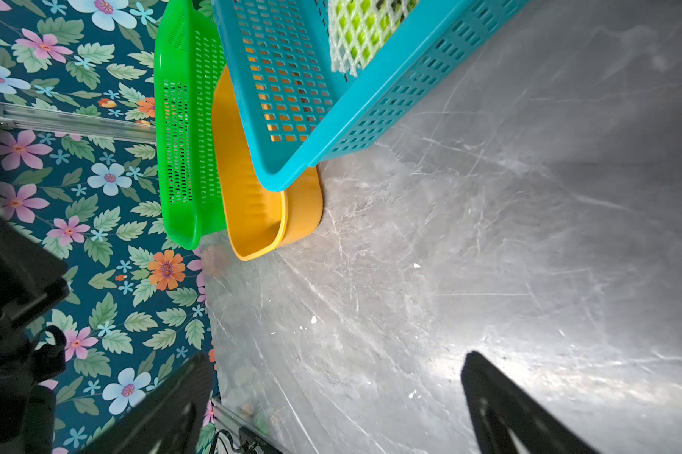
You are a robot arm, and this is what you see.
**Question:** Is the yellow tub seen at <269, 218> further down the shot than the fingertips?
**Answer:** No.

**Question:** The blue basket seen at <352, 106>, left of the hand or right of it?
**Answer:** Right.

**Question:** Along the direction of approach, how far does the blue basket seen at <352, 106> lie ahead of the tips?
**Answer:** 3.4 inches.

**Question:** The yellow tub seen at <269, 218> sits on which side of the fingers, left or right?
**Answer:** Left.

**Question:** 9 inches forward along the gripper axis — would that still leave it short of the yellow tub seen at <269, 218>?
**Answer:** Yes.

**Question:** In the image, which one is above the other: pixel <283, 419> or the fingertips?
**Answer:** The fingertips.

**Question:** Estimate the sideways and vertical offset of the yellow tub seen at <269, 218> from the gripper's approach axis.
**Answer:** Left: 3.9 inches, down: 3.5 inches.

